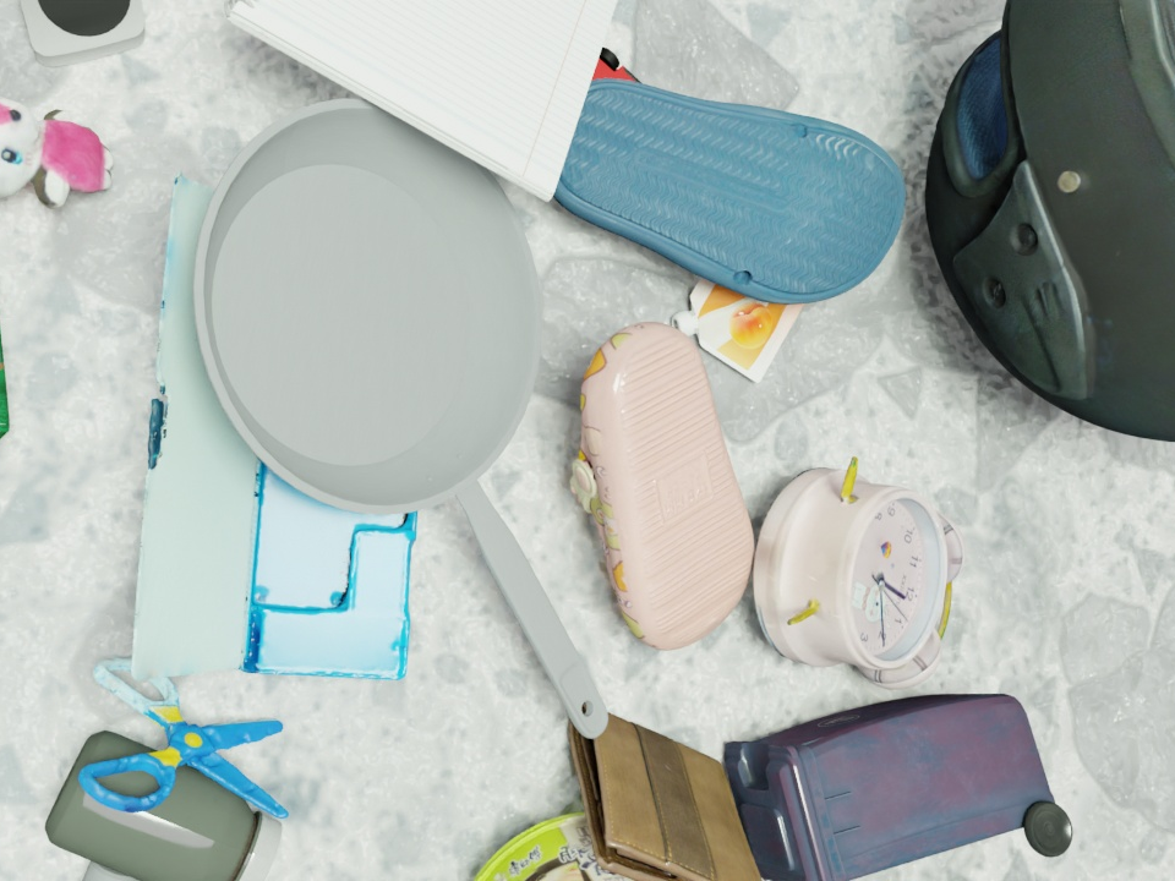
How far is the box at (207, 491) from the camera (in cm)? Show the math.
Opposite edges: (204, 184), (172, 675)
Physical size across the line of sight ≈ 25.8 cm
Apparent size = √((204 - 172)² + (675 - 184)²) = 492 px
Focal length ≈ 1120 px
Distance from the camera = focal length · physical size / apparent size = 1120 · 25.8 / 492 = 58.7 cm
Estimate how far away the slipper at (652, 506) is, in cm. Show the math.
Opposite edges: (610, 336), (701, 638)
Physical size across the line of sight ≈ 17.5 cm
Apparent size = √((701 - 610)² + (638 - 336)²) = 315 px
Distance from the camera = focal length · physical size / apparent size = 1120 · 17.5 / 315 = 62.2 cm
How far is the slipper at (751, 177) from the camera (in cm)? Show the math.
Opposite edges: (573, 134), (896, 239)
Physical size across the line of sight ≈ 19.3 cm
Apparent size = √((896 - 573)² + (239 - 134)²) = 340 px
Distance from the camera = focal length · physical size / apparent size = 1120 · 19.3 / 340 = 63.6 cm
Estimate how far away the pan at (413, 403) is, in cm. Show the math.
Opposite edges: (313, 107), (597, 735)
Physical size across the line of sight ≈ 35.3 cm
Apparent size = √((597 - 313)² + (735 - 107)²) = 689 px
Distance from the camera = focal length · physical size / apparent size = 1120 · 35.3 / 689 = 57.4 cm
